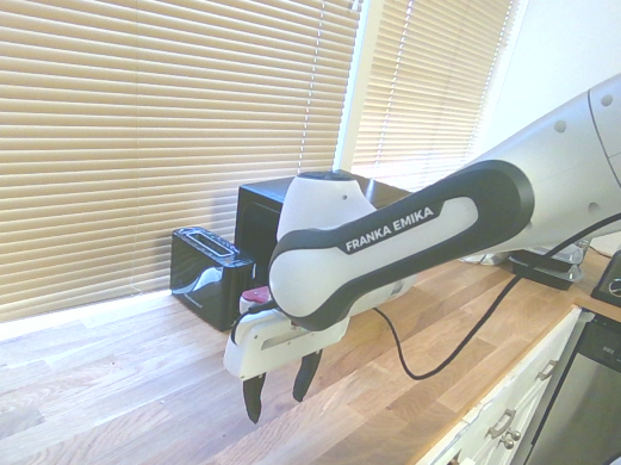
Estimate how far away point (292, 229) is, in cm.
55.0
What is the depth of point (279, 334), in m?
0.601
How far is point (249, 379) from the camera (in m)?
0.627
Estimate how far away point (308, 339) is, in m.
0.647
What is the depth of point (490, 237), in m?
0.357
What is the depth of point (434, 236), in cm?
37.4
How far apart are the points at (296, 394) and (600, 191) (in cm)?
50.5
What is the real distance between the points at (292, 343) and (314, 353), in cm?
7.1
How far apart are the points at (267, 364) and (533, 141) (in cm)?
39.4
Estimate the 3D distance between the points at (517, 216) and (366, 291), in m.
0.138
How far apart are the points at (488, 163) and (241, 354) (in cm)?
34.8
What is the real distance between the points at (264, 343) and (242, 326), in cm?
4.1
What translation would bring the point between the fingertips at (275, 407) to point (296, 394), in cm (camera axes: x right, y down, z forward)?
2.9, -1.3, 2.6
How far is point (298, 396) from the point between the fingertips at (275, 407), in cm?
4.1
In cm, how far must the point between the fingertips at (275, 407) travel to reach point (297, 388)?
4.4
